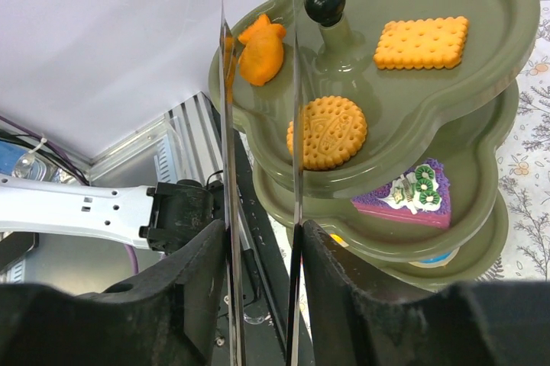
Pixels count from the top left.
Is the orange pastry off the gripper's direction of travel by a distance of at most 2 centimetres? Reply YES or NO. -> YES
Where the orange pastry located at (262, 52) currently is, that's where the purple cake slice located at (409, 202) should go; what's the move in the camera's left/right, up/down and forward/back directions? -> 10.7 centimetres to the left; 10.5 centimetres up; 0.8 centimetres back
In the picture, does the rectangular biscuit located at (421, 41) sit to the left or to the right of the jaws of the gripper? -> Right
Camera-relative depth: does the top tier move closer or farther to get to the purple cake slice? -> Farther
